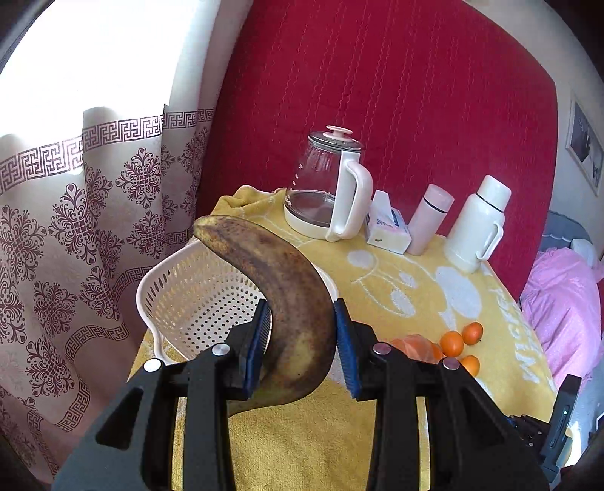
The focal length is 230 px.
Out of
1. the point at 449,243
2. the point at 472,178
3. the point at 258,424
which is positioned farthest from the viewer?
the point at 472,178

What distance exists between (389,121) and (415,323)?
72.8cm

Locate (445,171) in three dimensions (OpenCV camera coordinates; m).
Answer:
(0.589, -0.307, 0.764)

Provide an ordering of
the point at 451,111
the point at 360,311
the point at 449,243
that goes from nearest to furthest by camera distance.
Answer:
the point at 360,311 → the point at 449,243 → the point at 451,111

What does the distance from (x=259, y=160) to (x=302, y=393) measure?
0.845 meters

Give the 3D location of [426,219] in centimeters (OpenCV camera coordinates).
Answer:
(27.3, -6.1, 44.2)

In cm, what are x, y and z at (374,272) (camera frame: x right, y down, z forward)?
(13.2, 4.3, 39.5)

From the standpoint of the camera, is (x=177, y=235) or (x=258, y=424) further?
(x=177, y=235)

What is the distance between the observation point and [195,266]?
0.789 feet

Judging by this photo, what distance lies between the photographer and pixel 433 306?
14.07 inches

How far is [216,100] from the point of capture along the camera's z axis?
72.2cm

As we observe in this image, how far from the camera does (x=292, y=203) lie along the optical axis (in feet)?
1.461

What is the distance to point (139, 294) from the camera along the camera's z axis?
6.56 inches

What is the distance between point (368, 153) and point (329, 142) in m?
0.484

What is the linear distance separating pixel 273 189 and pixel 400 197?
0.490 meters

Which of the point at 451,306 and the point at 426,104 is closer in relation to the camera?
the point at 451,306

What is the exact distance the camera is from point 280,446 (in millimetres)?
151

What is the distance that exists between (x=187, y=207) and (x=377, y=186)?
69.0cm

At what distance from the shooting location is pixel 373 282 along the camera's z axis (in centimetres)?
36.8

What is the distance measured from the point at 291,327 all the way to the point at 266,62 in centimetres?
94.4

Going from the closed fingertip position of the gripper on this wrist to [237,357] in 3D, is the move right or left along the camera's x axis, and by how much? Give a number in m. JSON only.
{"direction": "left", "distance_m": 0.023}

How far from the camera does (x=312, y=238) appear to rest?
1.494 ft

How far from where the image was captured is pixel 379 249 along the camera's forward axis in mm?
477

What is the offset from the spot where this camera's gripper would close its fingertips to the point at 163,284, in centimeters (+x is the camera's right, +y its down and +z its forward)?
(-13.7, 0.2, 7.2)

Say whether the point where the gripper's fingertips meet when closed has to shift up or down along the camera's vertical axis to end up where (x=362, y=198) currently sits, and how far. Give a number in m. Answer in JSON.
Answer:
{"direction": "up", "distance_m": 0.112}

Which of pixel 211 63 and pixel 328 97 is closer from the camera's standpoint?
pixel 211 63

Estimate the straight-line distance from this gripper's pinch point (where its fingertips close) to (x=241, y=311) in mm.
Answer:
162
